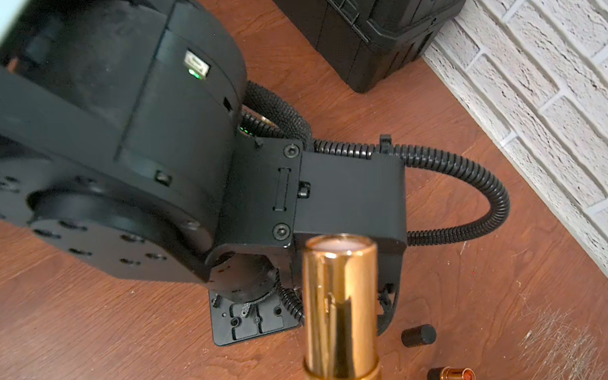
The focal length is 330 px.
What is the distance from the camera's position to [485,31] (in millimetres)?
528

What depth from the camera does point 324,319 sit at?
0.066 metres

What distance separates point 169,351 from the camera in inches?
13.13

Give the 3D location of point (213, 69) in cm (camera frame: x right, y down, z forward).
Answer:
(-2.8, -3.6, 11.8)

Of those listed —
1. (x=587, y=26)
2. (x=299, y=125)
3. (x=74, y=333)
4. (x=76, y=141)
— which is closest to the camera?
(x=76, y=141)

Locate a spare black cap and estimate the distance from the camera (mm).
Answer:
(418, 336), 339 mm

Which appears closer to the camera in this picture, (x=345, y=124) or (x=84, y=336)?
(x=84, y=336)

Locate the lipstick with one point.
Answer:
[340, 312]

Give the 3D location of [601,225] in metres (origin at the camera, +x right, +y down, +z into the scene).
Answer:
(0.488, 0.052, 0.477)

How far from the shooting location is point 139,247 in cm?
11.2

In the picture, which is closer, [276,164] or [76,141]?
[76,141]

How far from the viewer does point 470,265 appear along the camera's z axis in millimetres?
433

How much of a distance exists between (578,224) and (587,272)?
83mm

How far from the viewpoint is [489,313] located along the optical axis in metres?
0.407

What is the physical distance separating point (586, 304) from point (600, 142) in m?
0.228

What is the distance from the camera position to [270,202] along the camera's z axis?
0.131 metres

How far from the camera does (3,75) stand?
0.084 meters

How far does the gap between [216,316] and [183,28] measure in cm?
28.3

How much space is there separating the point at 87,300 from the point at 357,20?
16.66 inches
